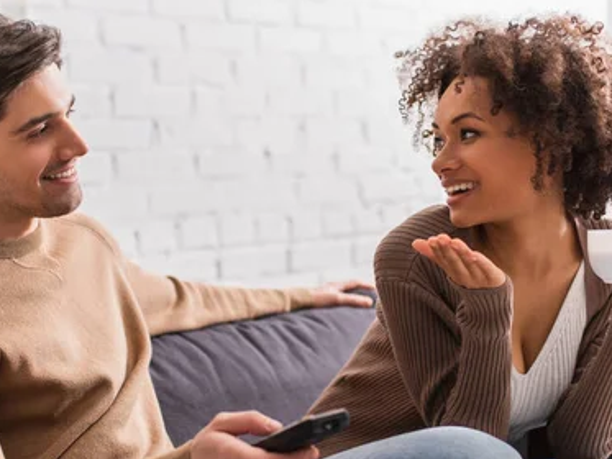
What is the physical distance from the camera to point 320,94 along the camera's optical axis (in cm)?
343

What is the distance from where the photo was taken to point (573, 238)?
1999 millimetres

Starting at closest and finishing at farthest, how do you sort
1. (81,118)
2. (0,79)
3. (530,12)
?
(0,79) < (81,118) < (530,12)

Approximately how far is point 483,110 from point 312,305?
2.53 feet

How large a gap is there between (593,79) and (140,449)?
2.88 feet

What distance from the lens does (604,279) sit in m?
1.73

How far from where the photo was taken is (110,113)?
115 inches

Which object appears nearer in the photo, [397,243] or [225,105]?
[397,243]

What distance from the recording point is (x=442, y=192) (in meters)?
3.84

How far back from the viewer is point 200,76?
312 cm

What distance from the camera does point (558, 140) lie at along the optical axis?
187 cm

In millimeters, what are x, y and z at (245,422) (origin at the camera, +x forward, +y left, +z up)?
(1398, 68, -216)

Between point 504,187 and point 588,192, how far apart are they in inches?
6.7

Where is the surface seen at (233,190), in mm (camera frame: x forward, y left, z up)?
(3202, 186, 99)

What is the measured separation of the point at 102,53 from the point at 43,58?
3.81 feet

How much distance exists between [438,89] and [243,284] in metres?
1.33

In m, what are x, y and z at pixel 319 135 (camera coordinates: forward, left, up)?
(3.43, -0.04, 0.26)

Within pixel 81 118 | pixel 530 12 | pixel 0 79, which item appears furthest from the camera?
pixel 530 12

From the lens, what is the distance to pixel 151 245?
3.03 metres

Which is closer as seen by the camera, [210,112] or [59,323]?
[59,323]

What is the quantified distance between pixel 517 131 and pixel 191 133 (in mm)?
1378

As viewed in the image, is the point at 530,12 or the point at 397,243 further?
the point at 530,12

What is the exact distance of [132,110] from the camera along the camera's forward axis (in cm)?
297
